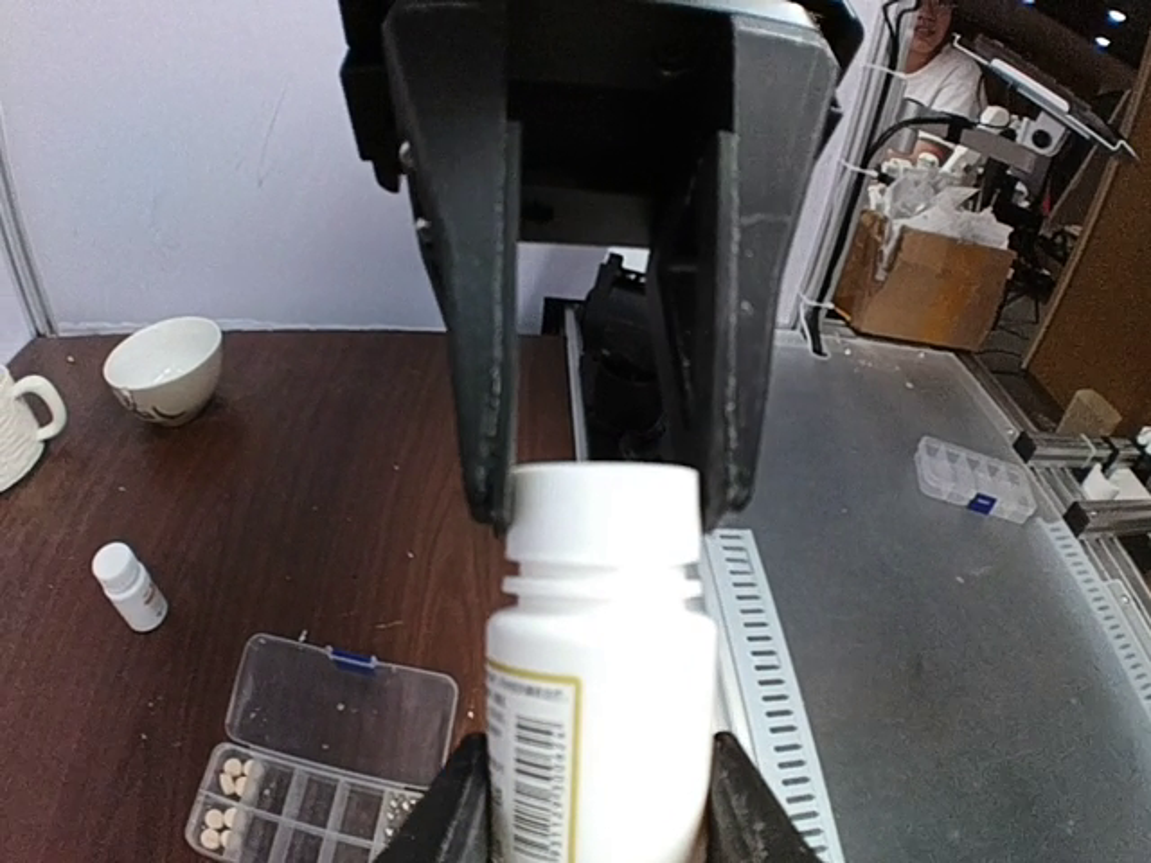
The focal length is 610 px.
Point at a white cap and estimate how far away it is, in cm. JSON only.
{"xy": [585, 513], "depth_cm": 7.4}
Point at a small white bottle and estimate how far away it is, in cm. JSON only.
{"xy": [126, 579], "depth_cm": 28.9}
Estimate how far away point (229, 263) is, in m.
0.59
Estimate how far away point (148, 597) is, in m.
0.31
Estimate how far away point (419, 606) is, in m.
0.37
